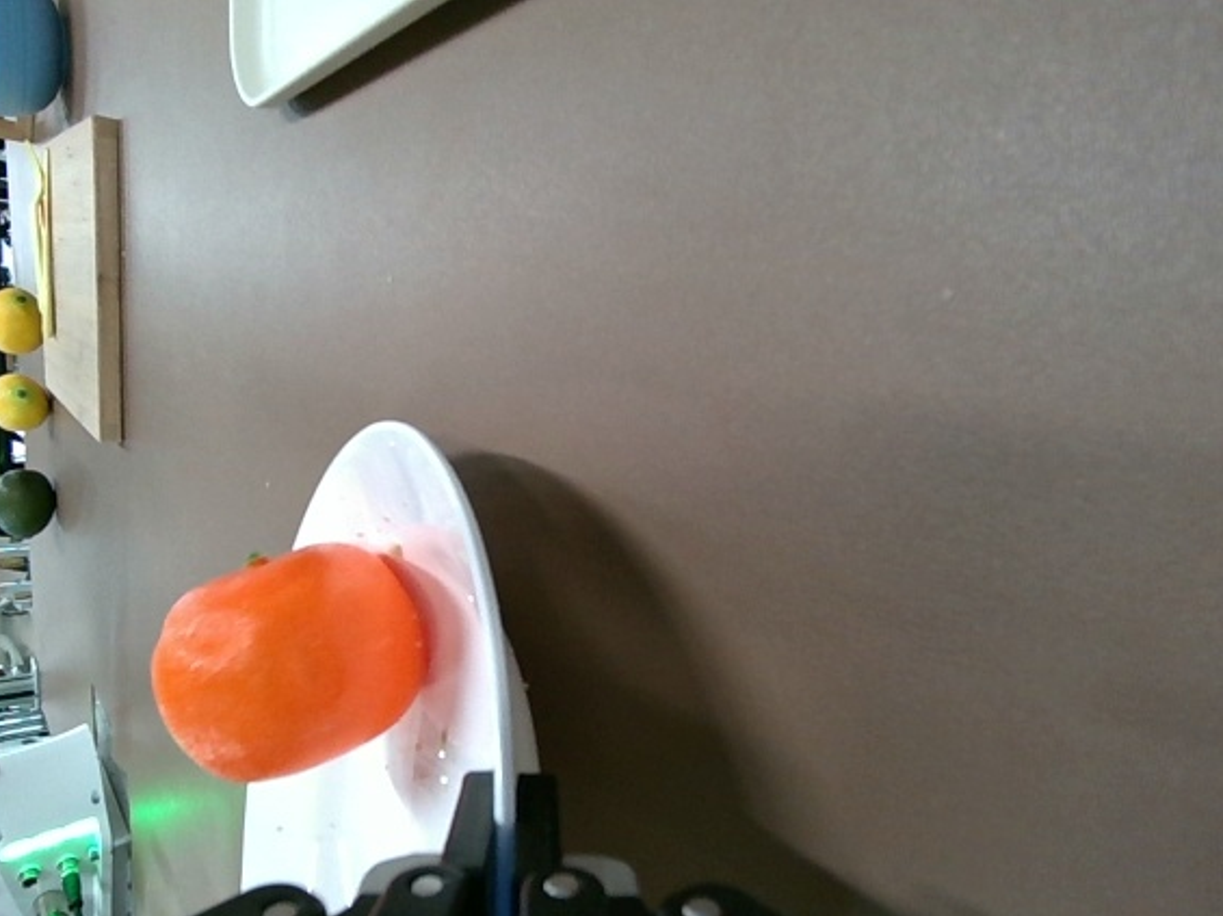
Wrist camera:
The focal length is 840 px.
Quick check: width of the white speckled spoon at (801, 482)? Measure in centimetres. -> white speckled spoon not visible
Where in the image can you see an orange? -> (291, 659)
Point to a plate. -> (362, 540)
